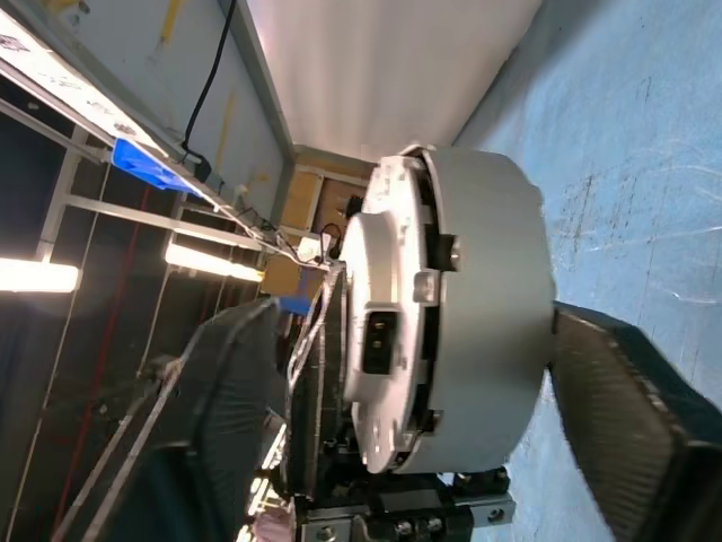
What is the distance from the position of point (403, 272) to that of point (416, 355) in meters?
0.02

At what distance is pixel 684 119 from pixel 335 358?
0.24 metres

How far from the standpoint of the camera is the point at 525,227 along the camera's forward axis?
0.09m

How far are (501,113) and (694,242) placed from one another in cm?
52.0

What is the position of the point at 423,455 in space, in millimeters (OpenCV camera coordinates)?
(15, 40, 95)

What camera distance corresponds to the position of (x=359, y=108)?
94.9cm

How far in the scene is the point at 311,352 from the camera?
0.12m

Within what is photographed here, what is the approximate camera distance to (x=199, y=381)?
2.68 inches

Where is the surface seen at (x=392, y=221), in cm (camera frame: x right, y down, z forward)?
(0.9, -1.2, 10.8)

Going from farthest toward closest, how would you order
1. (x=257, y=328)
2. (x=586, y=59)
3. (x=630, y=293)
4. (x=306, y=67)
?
1. (x=306, y=67)
2. (x=586, y=59)
3. (x=630, y=293)
4. (x=257, y=328)

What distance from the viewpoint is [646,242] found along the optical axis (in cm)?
23.5

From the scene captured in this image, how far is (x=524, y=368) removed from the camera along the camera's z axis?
0.09 m

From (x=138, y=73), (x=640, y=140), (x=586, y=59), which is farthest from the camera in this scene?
(x=138, y=73)

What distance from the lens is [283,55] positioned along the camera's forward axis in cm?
82.6

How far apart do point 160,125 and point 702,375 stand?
1.810 feet

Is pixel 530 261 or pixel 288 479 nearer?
pixel 530 261

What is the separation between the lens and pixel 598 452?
7.4 cm

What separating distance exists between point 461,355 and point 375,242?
0.03m

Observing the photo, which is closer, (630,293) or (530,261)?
(530,261)

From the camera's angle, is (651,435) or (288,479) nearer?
(651,435)

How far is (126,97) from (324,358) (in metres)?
0.45

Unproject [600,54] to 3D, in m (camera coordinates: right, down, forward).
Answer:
(0.201, -0.177, 0.359)

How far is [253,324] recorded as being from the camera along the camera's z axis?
83 mm
